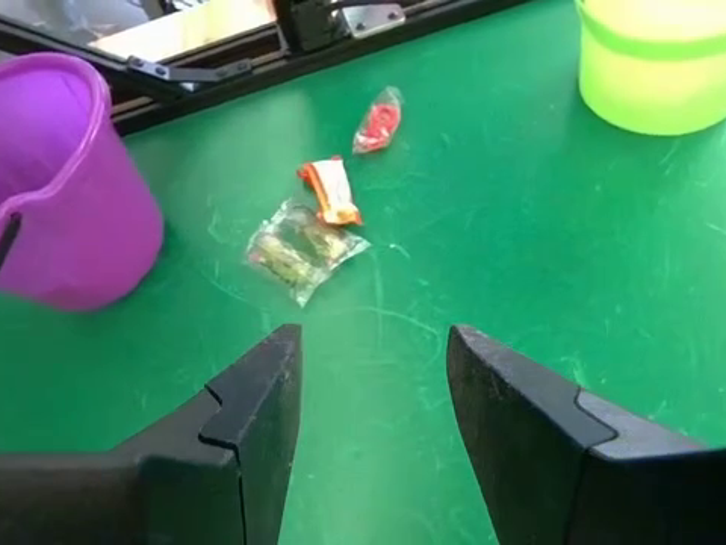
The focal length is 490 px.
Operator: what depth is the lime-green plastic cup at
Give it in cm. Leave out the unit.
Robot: 28.1
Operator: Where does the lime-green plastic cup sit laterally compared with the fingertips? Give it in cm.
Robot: 18.3 to the right
